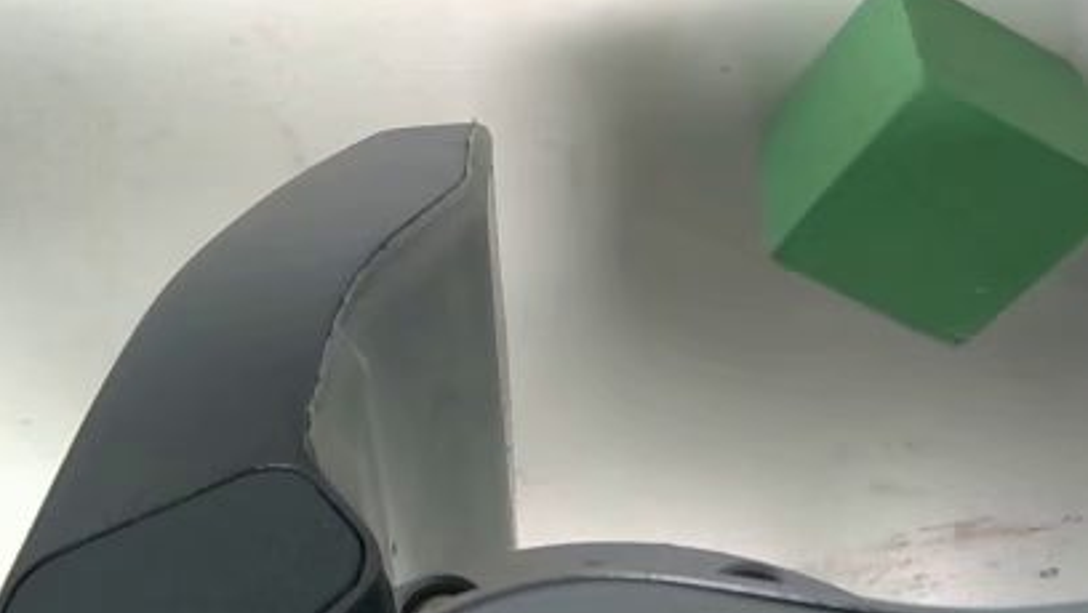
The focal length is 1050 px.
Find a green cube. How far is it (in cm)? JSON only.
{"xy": [945, 155], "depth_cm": 15.6}
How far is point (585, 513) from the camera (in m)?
0.292
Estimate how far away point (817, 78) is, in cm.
19.2
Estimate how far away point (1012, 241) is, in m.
0.163
